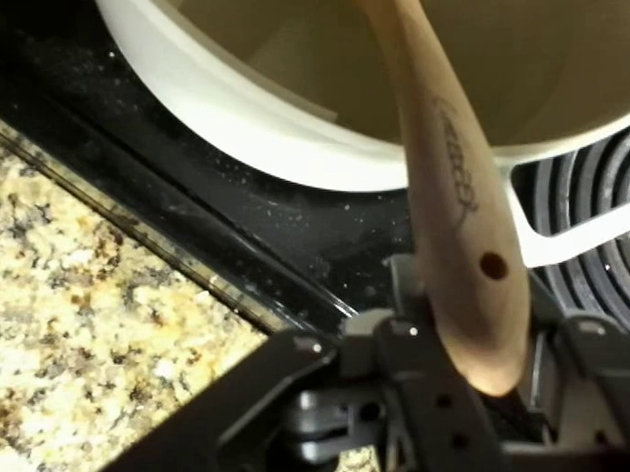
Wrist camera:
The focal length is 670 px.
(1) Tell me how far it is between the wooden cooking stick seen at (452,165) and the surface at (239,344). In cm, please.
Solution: 20.9 cm
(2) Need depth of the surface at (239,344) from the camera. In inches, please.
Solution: 13.1 in
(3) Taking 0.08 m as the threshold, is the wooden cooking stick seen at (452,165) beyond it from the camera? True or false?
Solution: true
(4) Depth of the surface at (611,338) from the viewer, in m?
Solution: 0.123 m
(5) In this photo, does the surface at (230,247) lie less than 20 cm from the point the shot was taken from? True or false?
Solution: false
